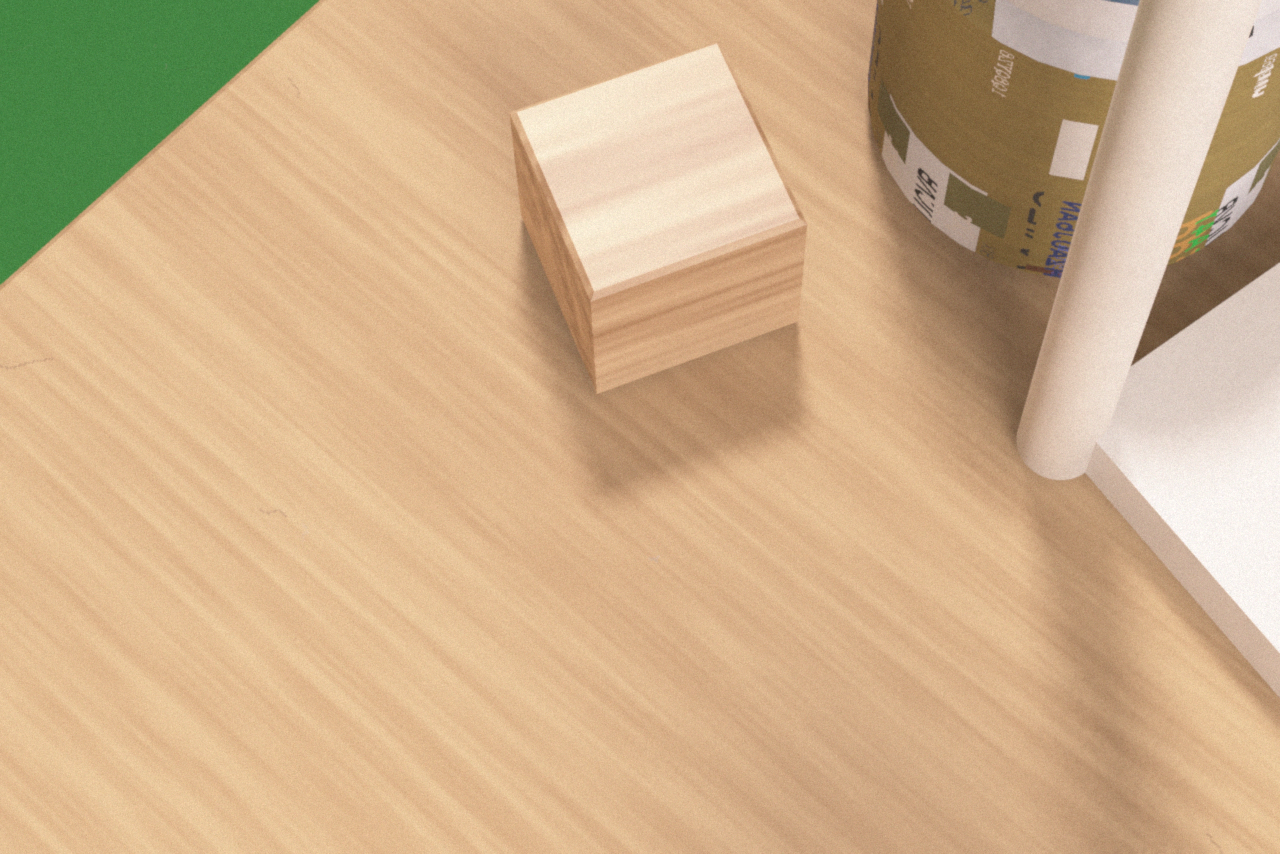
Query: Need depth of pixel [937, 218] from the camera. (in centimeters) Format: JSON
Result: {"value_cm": 52}
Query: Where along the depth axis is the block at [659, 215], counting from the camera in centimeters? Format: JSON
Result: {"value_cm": 49}
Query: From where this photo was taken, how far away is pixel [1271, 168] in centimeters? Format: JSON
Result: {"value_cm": 53}
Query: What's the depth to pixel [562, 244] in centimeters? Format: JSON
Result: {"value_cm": 49}
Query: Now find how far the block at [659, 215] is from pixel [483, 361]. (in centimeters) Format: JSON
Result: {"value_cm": 6}
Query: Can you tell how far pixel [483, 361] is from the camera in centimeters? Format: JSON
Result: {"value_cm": 52}
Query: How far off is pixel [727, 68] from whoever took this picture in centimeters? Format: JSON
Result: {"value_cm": 50}
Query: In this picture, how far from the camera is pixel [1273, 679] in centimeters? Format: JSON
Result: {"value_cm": 49}
